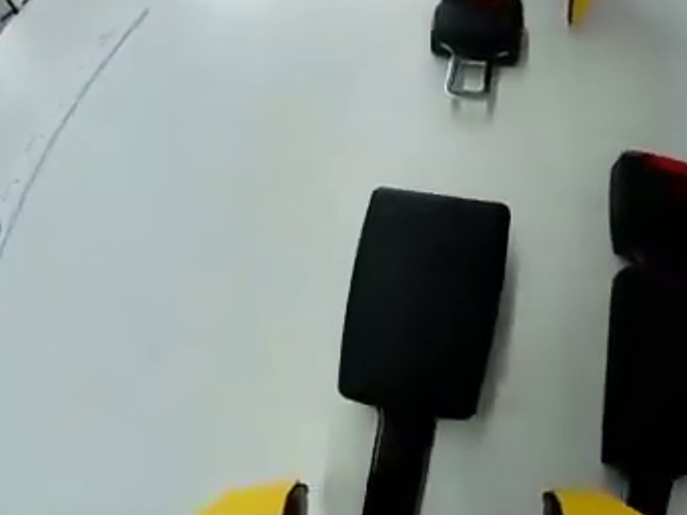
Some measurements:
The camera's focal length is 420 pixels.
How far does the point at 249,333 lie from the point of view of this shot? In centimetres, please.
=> It's about 16.2 cm away.
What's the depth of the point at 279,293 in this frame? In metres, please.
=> The point at 279,293 sits about 0.166 m away.
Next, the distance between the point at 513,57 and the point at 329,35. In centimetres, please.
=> Best guess: 10.7 cm.
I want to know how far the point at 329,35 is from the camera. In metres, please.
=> 0.229 m, roughly.
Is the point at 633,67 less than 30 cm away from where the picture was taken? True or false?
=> true
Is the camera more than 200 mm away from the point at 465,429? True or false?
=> false
